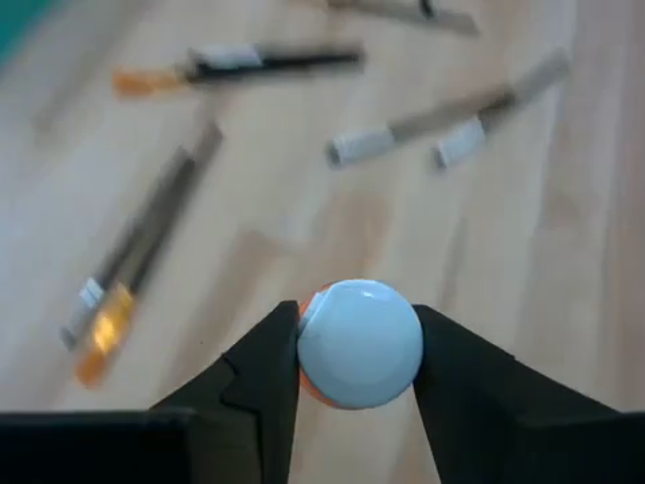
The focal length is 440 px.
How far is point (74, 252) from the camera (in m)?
0.28
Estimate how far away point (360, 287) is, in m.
0.10
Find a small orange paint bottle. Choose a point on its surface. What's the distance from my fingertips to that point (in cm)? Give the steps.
Where the fingertips would meet: at (354, 322), depth ≈ 11.0 cm
Small orange paint bottle: at (360, 342), depth ≈ 9.0 cm
Forward = object depth - fingertip depth = 9.0 - 11.0 = -2.0 cm
Right of the fingertips ≈ 0.0 cm
Down from the fingertips ≈ 0.1 cm
Straight-line distance = √(forward² + right² + down²) = √((-2.0)² + 0.0² + 0.1²) = 2.0 cm
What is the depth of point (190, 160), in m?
0.31
